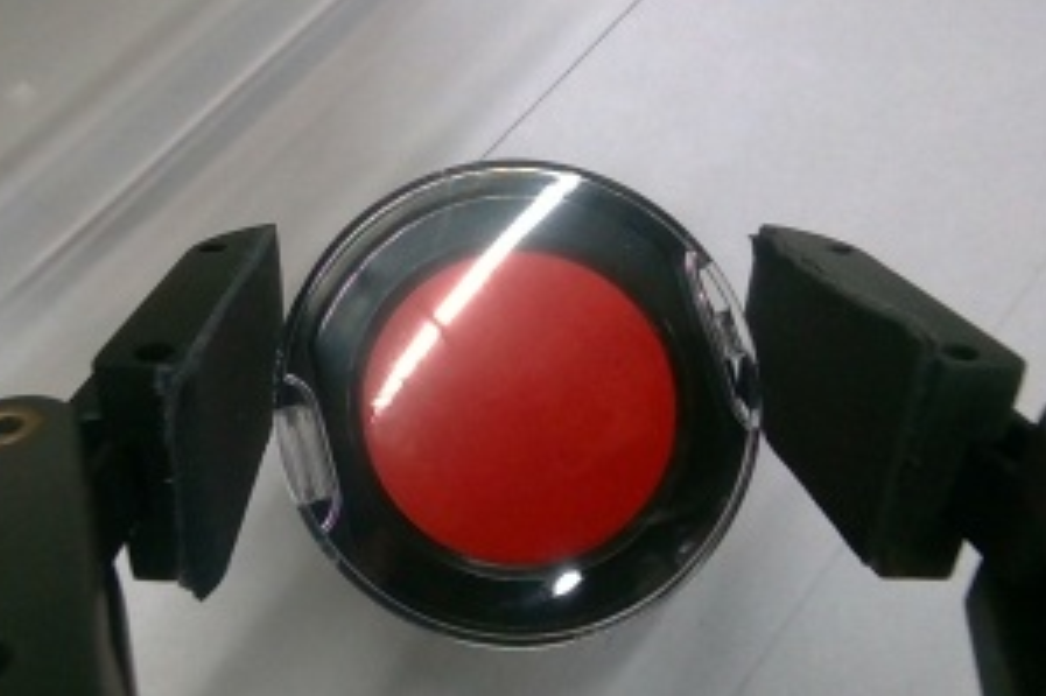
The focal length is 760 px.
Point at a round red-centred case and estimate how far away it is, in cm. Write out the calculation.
Position in the image: (519, 379)
Edge pixels: (517, 162), (517, 645)
Span in the image = 645 - 162 = 483 px
Real span ≈ 5.6 cm
Distance = focal length × real span / span in the image = 760 × 5.6 / 483 = 8.8 cm
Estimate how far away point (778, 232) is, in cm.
10.4
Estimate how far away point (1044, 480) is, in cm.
6.5
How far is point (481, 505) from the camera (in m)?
0.087
